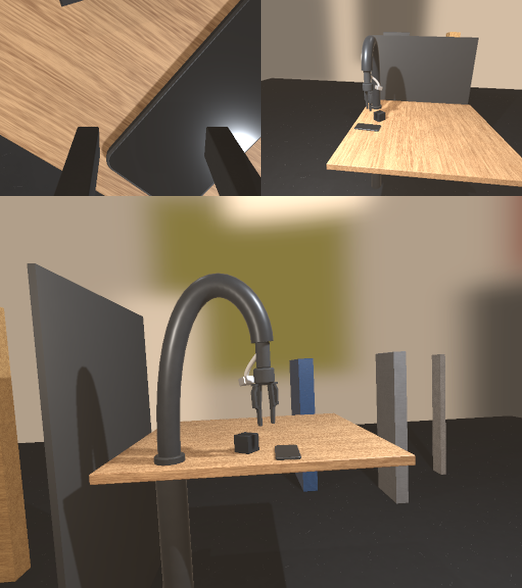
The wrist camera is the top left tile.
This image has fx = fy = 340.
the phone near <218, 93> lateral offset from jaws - 5.0 centimeters to the right
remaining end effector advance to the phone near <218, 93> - 8.6 centimeters
